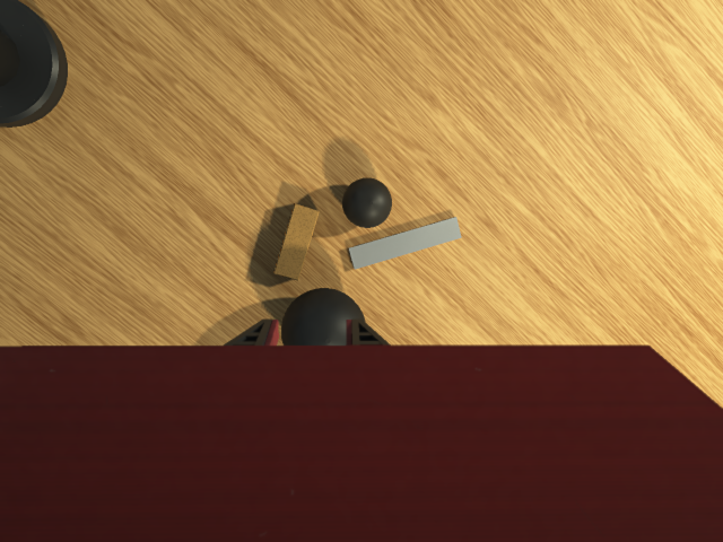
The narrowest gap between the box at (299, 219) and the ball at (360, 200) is 18mm.
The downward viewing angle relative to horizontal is 79°.
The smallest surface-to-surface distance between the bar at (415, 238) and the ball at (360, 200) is 15mm.
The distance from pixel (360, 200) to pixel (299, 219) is 52mm.
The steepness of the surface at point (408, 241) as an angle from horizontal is 0°.
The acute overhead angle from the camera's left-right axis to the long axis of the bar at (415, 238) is 16°.
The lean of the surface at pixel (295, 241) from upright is 90°.
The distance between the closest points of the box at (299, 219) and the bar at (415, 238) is 33mm.
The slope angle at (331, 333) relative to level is 10°.
